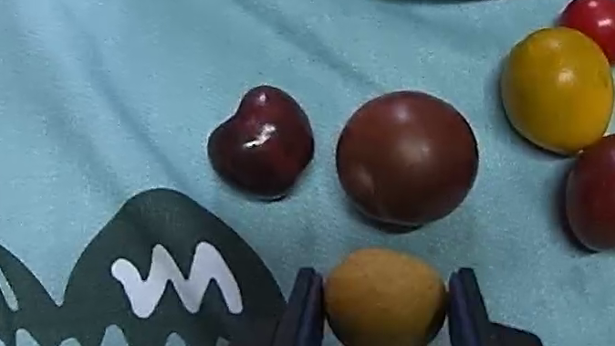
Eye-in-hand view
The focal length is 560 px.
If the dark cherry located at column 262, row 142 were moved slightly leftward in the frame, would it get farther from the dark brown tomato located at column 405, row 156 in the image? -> yes
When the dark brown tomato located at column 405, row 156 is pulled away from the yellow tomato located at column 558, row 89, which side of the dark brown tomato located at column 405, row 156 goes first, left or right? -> left
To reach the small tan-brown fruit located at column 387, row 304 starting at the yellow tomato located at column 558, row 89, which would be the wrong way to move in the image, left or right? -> right
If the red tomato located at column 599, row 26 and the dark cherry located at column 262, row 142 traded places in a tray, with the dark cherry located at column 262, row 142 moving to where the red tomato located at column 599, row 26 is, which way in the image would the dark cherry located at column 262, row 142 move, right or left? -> right
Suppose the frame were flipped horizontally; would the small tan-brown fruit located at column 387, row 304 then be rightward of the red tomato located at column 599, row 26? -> yes
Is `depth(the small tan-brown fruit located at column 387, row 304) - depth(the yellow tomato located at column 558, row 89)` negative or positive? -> negative
